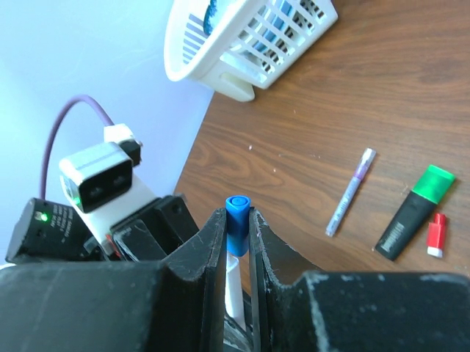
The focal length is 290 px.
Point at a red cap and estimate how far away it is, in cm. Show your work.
Pixel: (436, 235)
Endpoints: (434, 256), (439, 212)
Span in the image = sqrt((439 - 434)^2 + (256 - 212)^2) = 44 px
Real span ≈ 4.2 cm
Depth = focal length * real span / span in the image = 290 * 4.2 / 44 = 27.7 cm
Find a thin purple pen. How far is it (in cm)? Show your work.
Pixel: (350, 193)
Endpoints: (329, 235), (372, 149)
Span in the image = sqrt((372 - 329)^2 + (235 - 149)^2) = 96 px
Real span ≈ 11.8 cm
Depth = focal length * real span / span in the image = 290 * 11.8 / 96 = 35.6 cm
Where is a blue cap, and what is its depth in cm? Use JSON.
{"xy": [236, 213], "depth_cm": 13.8}
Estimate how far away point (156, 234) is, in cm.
22.9
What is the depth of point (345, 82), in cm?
41.7
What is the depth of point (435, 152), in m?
0.30
